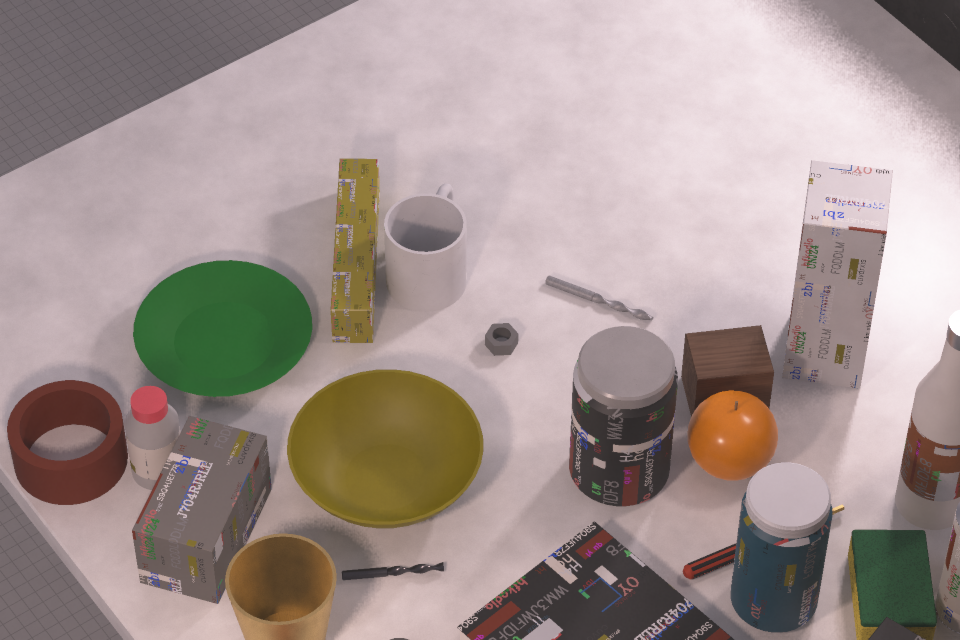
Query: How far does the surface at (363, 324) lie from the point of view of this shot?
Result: 8.0 feet.
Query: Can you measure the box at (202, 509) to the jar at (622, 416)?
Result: 1.1 feet.
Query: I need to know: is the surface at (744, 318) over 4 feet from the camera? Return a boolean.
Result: True
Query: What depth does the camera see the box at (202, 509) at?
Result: 7.3 feet.
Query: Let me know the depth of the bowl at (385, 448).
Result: 7.8 feet.
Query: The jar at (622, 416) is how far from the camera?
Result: 7.3 feet.
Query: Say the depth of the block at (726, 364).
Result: 7.7 feet.
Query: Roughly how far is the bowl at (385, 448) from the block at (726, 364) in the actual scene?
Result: 1.0 feet.
